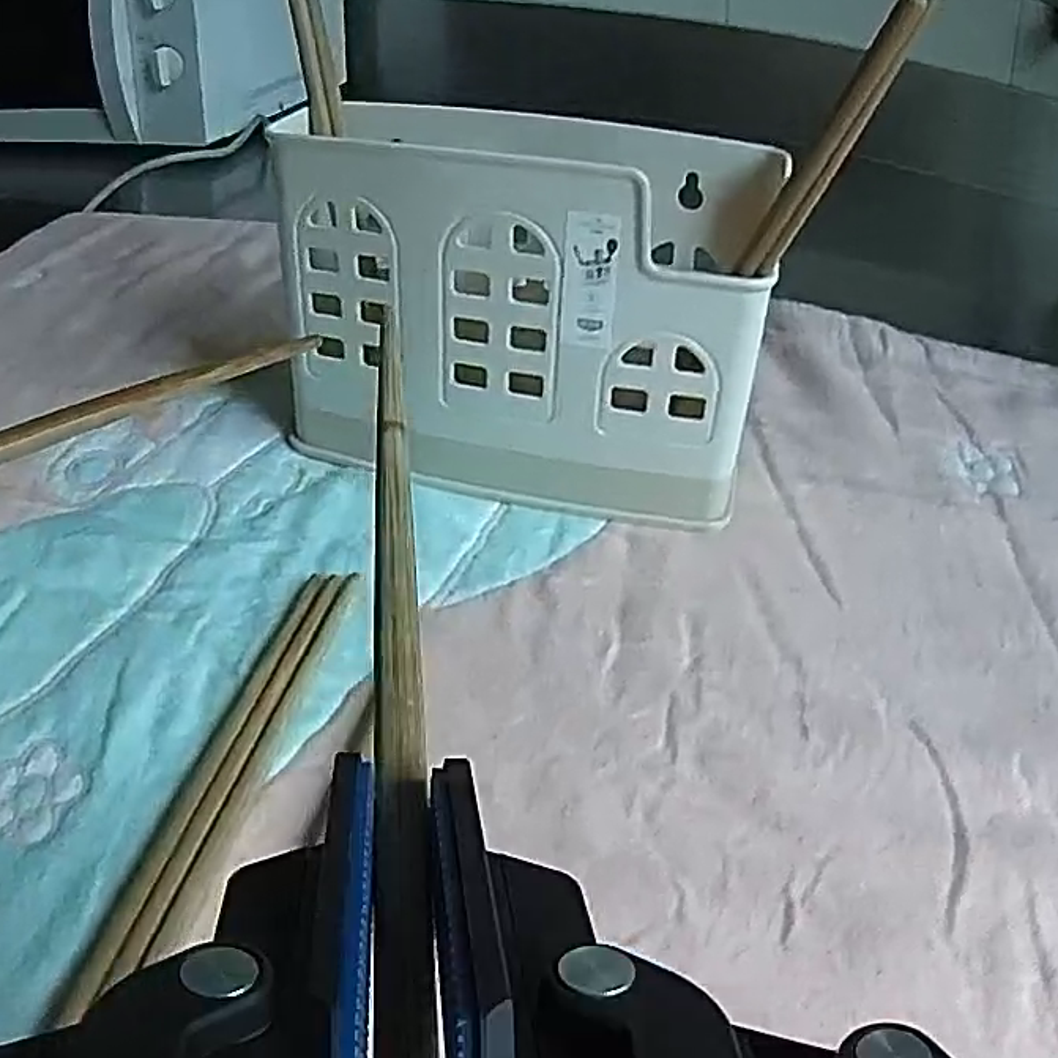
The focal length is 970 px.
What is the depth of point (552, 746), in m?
0.30
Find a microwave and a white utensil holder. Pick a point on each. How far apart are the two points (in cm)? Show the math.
Microwave: at (141, 21), depth ≈ 79.5 cm
White utensil holder: at (579, 341), depth ≈ 34.9 cm
Gap in the image plane ≈ 51.2 cm
Depth gap = 79.5 − 34.9 = 44.6 cm
Total distance = √(gap in the image plane² + depth gap²) = √(51.2² + 44.6²) = 67.9 cm
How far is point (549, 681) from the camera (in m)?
0.32
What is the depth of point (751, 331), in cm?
33.0
